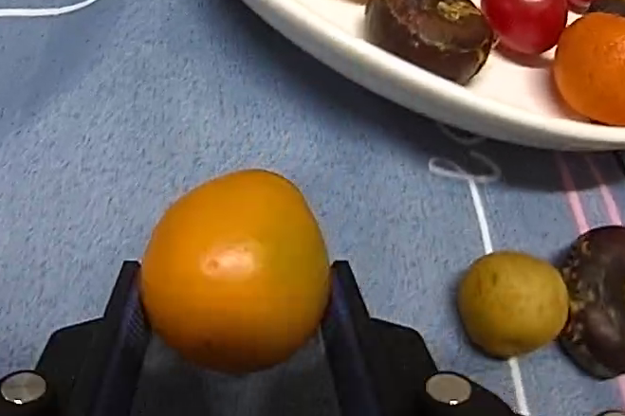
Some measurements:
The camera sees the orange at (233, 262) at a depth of 9.8 cm.
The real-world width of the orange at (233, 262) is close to 3.5 cm.
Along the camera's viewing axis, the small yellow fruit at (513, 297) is 12.3 cm out.
